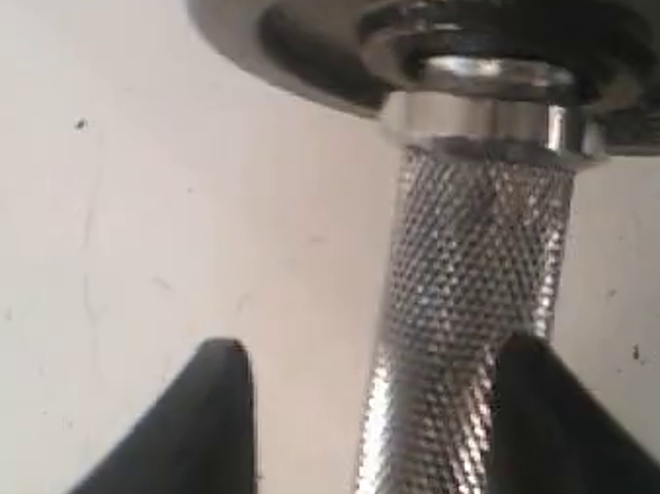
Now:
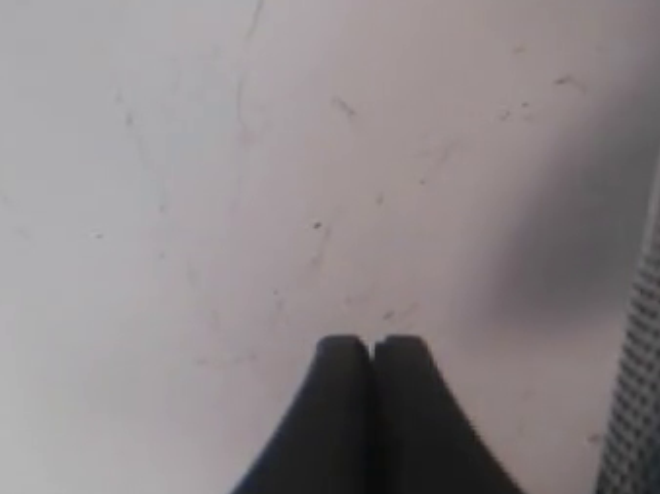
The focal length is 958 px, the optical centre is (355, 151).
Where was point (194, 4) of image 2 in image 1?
[44, 222]
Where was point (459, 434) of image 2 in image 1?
on the gripper
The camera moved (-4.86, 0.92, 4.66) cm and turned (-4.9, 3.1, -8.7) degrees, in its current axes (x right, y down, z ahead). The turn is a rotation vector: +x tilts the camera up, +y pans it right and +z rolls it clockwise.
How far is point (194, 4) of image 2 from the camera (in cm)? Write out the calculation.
Same point in image 1: (44, 222)
Lens distortion: small
With the camera's turn undone = (44, 222) rotated by (4.9, -3.1, 8.7) degrees = (-15, 88)
Shift in x = -15 - 194 = -209 px
Pixels from centre = -15 - 355 = -370 px
Depth = (focal length * move right - pixels from centre * move ahead) / shift = (958 * (-4.86) - (-370) * 4.66) / (-209) = (-4655.88 - (-1724.2)) / (-209) = -2931.68 / (-209) = 14.0 cm
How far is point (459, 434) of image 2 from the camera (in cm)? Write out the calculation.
Same point in image 1: it moves with the camera, so can't triangulate
Estimated depth ≈ 9.1 cm
